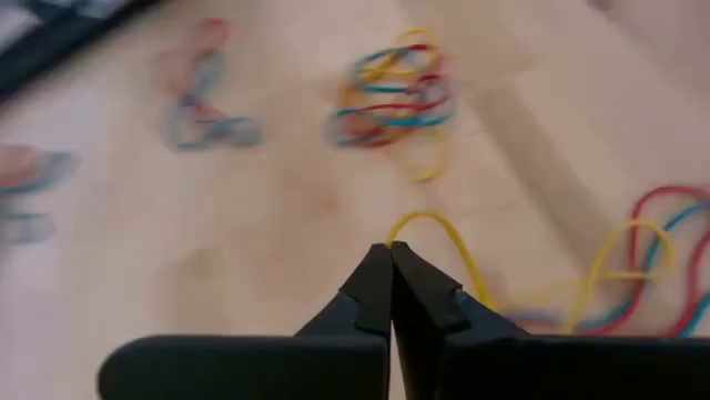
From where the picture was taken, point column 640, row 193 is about 0.171 m away.
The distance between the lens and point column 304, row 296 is 0.205 m.
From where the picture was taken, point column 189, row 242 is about 0.244 m away.
